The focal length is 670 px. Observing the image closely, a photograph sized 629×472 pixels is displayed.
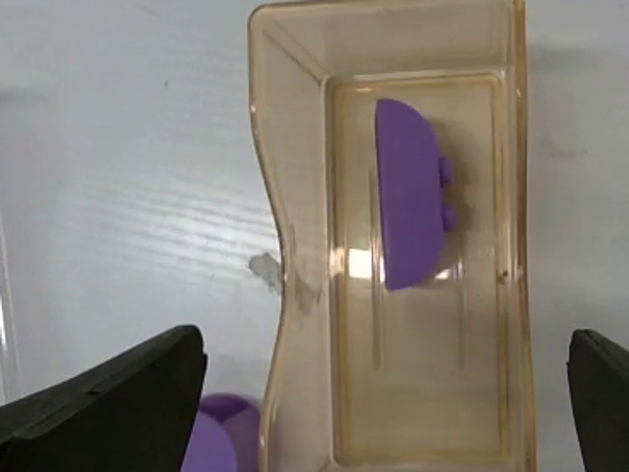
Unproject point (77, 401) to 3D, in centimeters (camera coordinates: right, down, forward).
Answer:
(-3.5, 2.5, 10.4)

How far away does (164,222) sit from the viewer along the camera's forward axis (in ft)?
0.920

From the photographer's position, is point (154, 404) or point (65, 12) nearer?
point (154, 404)

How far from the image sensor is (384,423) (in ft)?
0.826

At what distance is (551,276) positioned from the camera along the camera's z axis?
9.27 inches

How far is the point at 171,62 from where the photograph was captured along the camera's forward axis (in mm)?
281

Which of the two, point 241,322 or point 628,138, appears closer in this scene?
point 628,138

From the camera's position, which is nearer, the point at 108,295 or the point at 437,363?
the point at 437,363

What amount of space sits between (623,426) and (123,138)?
23.4 centimetres

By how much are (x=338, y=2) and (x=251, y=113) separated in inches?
1.60

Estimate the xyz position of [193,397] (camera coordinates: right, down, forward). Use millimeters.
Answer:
(-26, 35, 149)

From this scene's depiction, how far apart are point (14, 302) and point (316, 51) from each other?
171 millimetres

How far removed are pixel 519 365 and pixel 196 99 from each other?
16.3 centimetres

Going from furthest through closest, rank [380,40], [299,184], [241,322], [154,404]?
[241,322], [299,184], [380,40], [154,404]

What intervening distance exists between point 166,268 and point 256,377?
0.057 metres

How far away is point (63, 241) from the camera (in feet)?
0.963

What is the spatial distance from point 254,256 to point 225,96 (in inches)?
2.54

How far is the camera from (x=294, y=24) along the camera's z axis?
0.670ft

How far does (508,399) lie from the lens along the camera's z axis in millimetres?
238

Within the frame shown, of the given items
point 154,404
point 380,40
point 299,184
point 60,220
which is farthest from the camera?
point 60,220

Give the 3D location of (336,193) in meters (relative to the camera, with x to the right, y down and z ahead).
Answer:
(0.009, -0.016, 0.260)

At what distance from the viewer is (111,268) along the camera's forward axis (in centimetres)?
28.7

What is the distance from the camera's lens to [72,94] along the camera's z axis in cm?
29.4
